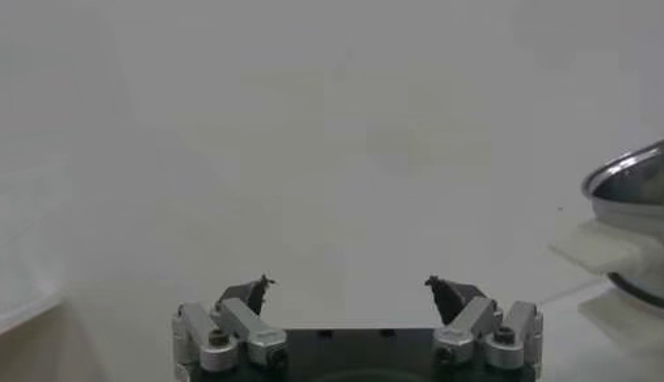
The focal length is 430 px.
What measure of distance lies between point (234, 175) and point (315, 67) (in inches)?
7.65

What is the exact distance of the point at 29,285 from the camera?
2.130 feet

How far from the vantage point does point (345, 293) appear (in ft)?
2.181

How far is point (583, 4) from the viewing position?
1.970 ft

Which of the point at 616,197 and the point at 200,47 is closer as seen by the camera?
the point at 616,197

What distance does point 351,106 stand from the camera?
619 mm

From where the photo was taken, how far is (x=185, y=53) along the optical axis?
60.2cm

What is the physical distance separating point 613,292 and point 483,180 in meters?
0.331

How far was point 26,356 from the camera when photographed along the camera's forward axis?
66.7cm

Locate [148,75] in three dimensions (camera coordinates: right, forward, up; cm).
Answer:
(-26.0, 60.6, 16.4)

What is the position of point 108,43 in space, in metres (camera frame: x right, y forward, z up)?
(-0.316, 0.598, 0.206)

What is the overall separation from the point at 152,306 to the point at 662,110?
81.1 centimetres

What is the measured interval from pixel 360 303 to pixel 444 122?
0.984ft

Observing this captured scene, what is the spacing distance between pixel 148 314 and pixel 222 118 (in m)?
0.322

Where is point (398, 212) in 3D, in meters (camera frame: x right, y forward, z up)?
(0.098, 0.646, -0.031)

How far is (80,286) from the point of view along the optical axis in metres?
0.652

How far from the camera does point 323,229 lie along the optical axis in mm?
648

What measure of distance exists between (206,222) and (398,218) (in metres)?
0.286

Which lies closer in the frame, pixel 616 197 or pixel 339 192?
pixel 616 197

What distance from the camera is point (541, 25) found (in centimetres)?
60.5
